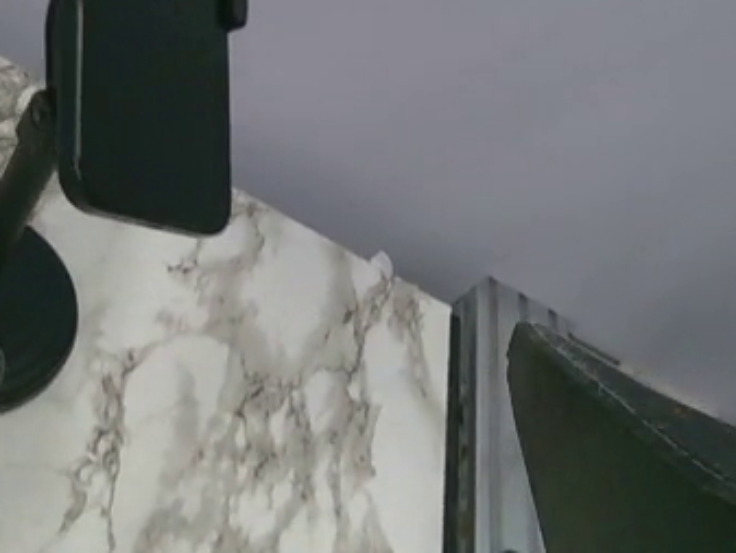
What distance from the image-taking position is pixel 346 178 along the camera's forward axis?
590 millimetres

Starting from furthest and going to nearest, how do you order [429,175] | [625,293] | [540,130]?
[625,293] → [429,175] → [540,130]

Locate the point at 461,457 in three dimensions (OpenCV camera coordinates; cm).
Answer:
(5.8, 11.3, 54.8)

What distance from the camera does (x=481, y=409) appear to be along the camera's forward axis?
1.907 feet

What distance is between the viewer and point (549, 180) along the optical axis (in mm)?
579

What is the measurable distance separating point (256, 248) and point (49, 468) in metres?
0.203

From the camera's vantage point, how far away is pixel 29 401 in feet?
1.281

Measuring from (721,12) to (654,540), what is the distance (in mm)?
452

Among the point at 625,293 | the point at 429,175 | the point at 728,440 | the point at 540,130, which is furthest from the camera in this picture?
the point at 625,293

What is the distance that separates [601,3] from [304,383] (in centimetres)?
27.2

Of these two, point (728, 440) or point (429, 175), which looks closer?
point (728, 440)

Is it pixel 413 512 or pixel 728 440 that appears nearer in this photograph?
pixel 728 440

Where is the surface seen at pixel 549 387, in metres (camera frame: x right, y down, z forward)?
(0.026, 0.016, 0.130)

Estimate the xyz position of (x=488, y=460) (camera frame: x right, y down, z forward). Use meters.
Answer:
(0.075, 0.116, 0.560)

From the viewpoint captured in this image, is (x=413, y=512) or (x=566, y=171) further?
(x=566, y=171)

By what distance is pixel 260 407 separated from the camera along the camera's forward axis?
1.550ft

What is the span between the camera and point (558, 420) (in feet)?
0.415

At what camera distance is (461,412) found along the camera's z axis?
0.572 meters

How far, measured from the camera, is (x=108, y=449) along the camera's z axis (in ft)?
1.327

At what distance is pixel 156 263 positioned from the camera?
48.2cm

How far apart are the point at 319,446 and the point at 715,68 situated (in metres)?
0.314

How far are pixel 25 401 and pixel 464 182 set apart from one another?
324 mm

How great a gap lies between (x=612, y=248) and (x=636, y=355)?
127 mm
